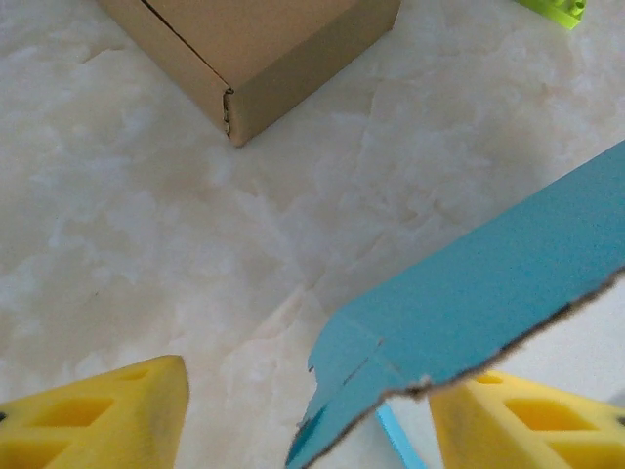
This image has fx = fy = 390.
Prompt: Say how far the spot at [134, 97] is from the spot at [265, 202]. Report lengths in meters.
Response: 0.104 meters

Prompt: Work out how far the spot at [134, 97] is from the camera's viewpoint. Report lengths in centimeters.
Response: 23.5 centimeters

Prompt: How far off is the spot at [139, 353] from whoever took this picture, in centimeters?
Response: 20.4 centimeters

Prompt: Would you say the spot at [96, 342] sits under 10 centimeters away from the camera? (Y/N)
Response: N

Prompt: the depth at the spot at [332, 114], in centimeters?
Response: 25.3 centimeters

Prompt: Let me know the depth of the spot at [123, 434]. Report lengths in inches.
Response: 2.5 inches

